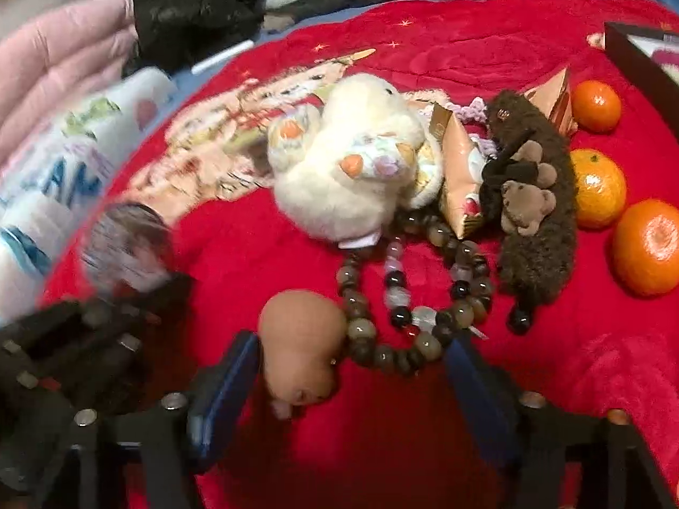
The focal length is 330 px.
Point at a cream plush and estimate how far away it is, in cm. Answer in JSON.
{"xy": [340, 165], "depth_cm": 11.7}
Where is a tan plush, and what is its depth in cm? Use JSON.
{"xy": [527, 203], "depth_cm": 10.1}
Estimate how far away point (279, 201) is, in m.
0.140
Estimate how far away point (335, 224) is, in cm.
13.1
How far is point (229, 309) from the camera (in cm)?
15.8
